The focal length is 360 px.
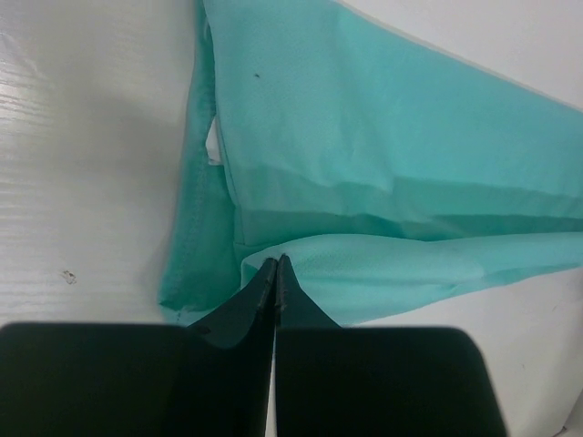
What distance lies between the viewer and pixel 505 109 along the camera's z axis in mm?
282

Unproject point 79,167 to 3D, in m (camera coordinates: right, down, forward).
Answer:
(-0.089, -0.023, 0.149)

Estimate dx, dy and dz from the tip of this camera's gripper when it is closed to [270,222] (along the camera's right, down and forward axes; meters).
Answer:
(-0.006, -0.016, 0.051)

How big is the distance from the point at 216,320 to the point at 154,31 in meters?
0.126

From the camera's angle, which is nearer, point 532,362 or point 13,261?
point 13,261

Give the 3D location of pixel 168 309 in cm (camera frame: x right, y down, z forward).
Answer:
(-6.6, 4.7, 19.2)

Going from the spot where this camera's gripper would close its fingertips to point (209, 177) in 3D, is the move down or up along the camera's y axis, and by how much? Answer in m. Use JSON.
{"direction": "up", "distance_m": 0.038}

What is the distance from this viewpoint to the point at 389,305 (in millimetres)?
271

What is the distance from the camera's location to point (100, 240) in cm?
16.4

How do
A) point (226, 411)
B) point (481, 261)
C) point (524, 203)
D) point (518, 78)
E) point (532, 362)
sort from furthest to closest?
point (532, 362) → point (524, 203) → point (481, 261) → point (518, 78) → point (226, 411)

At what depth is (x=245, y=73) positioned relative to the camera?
16.7 centimetres

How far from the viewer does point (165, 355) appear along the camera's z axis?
0.106ft

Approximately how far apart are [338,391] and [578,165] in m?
0.458

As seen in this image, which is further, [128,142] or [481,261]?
[481,261]

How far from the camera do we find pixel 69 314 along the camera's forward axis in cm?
16.8

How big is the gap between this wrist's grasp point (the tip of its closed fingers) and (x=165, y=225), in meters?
0.064

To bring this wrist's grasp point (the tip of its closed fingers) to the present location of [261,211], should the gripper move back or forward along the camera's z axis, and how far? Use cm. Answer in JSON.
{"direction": "forward", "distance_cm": 4.6}

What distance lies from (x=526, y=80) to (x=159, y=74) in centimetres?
28.2

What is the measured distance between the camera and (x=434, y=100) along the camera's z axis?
0.783ft

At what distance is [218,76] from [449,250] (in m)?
0.219

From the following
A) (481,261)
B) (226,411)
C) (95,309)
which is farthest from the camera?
(481,261)

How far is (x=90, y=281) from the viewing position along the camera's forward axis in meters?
0.167

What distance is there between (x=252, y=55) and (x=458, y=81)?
155 millimetres

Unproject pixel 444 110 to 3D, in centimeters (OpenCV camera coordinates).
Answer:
(10.6, -7.7, 24.7)

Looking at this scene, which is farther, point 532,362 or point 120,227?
point 532,362

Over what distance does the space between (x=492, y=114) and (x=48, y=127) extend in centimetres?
28.9

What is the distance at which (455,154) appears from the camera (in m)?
0.271
